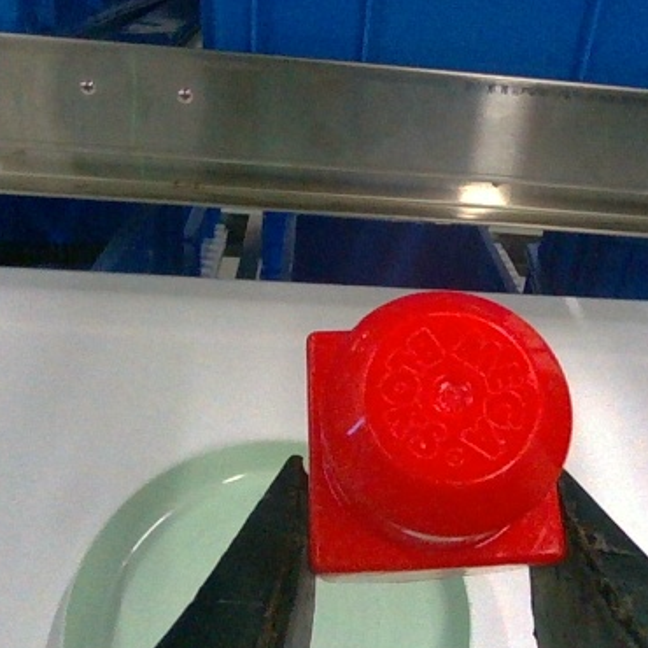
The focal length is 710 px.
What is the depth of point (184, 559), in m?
0.341
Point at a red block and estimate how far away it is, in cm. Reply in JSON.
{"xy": [442, 412], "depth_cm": 7.4}
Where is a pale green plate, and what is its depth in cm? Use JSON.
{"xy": [170, 585], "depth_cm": 33.0}
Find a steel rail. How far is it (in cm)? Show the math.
Location: (310, 132)
Edges: (338, 215), (351, 63)
Span in pixels = sqrt((351 - 338)^2 + (215 - 63)^2) = 153 px
Physical span ≈ 9.5 cm
Depth = focal length * physical span / span in pixels = 710 * 9.5 / 153 = 44.1 cm
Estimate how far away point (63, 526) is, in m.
0.353
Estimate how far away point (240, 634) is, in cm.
6.6
